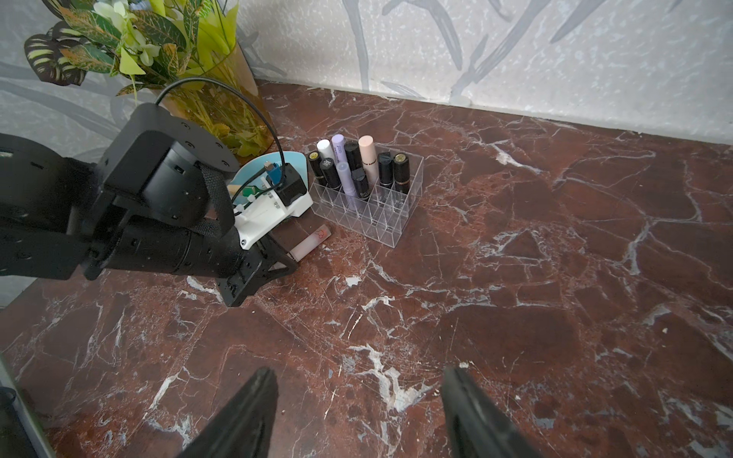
Report the depth value at the point at (419, 323). I need it in cm.
30.5 cm
closest to cam between the point at (276, 110) and the point at (239, 116)?
the point at (239, 116)
Distance from camera: which is greater, the point at (534, 124) or the point at (246, 255)?
the point at (534, 124)
ok so the point at (580, 380) and the point at (420, 87), which one is further away from the camera in this shot
the point at (420, 87)
Distance of the point at (580, 380) relative to the point at (239, 116) in cm?
62.1 cm
How far are the point at (276, 110) and the point at (419, 323) from each other in cm?
53.7 cm
what's the real distance the point at (246, 255) to the point at (420, 87)
I need it in cm.
47.2 cm
